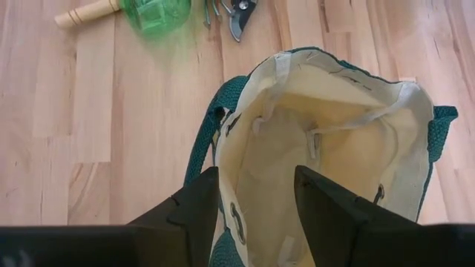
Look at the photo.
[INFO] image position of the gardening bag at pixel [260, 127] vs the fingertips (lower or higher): higher
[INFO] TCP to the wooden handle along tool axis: 23 centimeters
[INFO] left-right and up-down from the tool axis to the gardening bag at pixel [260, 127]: 2 centimeters right; 4 centimeters down
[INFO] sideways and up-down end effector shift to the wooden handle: 20 centimeters left; 9 centimeters up
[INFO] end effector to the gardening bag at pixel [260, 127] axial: 18 centimeters
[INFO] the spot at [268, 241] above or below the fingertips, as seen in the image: below
